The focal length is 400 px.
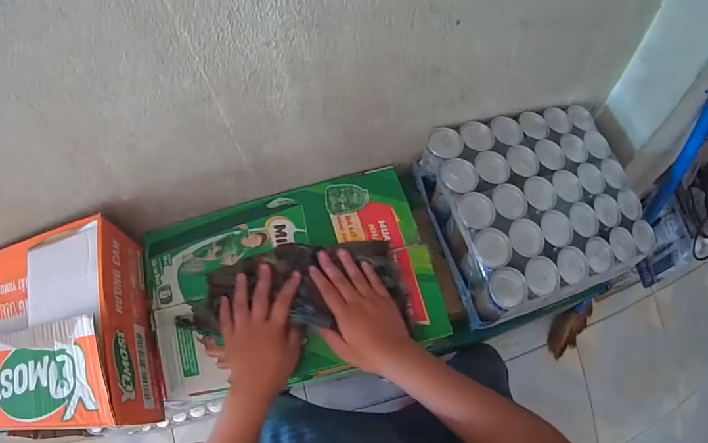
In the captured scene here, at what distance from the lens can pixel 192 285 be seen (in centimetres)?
51.5

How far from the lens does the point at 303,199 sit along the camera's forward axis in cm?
57.7

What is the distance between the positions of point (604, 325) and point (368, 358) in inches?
38.28

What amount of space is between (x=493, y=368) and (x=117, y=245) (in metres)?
0.718

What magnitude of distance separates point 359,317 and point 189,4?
1.258 ft

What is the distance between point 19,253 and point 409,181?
0.600 meters

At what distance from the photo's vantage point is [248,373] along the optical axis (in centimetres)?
42.7

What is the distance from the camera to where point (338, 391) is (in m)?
1.021

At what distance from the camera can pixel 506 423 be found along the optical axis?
0.366 m

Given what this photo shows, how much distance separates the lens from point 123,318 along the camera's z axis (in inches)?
16.46

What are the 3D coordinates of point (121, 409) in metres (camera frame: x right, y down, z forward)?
(-0.247, 0.202, 0.348)

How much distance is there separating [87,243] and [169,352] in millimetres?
182

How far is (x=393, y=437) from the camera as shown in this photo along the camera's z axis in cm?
41.8

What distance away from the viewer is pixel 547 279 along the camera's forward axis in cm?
46.4

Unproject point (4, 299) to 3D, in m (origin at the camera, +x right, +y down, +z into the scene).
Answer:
(-0.485, 0.096, 0.397)

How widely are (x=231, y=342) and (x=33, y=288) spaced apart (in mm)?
273

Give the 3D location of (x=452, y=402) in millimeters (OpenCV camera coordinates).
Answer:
(115, 193, 402)

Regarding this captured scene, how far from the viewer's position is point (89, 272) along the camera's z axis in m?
0.395
